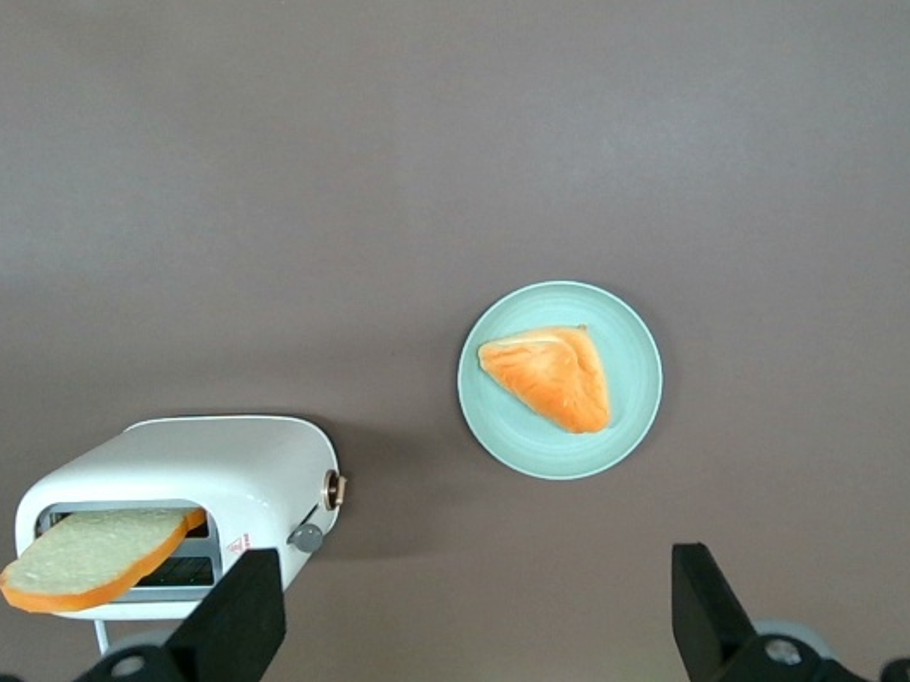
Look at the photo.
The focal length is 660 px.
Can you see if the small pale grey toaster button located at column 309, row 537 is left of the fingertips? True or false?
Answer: true
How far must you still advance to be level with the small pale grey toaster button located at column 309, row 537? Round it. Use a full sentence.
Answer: Projected onto the approach axis, the distance from the fingertips to the small pale grey toaster button located at column 309, row 537 comes to 37 cm.
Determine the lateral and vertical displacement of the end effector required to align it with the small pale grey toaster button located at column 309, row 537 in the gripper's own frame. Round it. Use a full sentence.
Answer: In gripper coordinates, pointing the fingers straight at the small pale grey toaster button located at column 309, row 537 calls for a shift of 17 cm left and 18 cm down.
